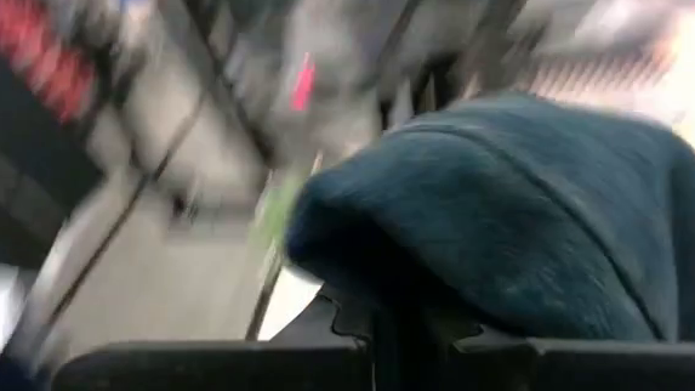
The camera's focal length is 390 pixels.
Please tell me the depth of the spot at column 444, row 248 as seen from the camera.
About 7.4 centimeters.
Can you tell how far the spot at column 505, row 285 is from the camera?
About 7.1 centimeters.
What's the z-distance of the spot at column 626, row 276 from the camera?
About 7.3 centimeters.
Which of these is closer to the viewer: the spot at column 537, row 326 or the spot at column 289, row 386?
The spot at column 289, row 386.
